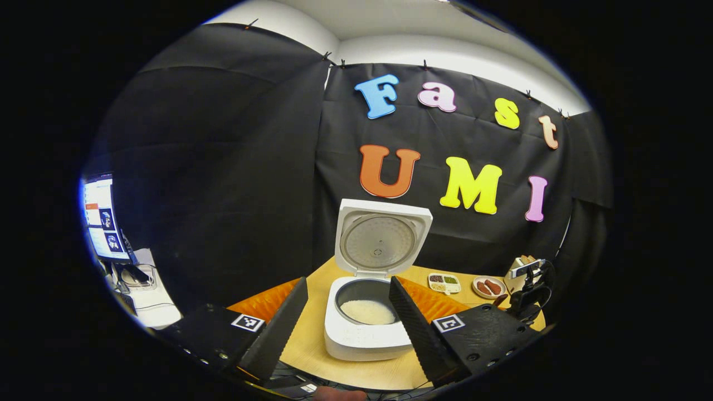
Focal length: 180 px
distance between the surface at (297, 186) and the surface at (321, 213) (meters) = 0.24
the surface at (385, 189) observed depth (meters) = 0.90
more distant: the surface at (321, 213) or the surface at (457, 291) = surface at (321, 213)
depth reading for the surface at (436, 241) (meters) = 0.84
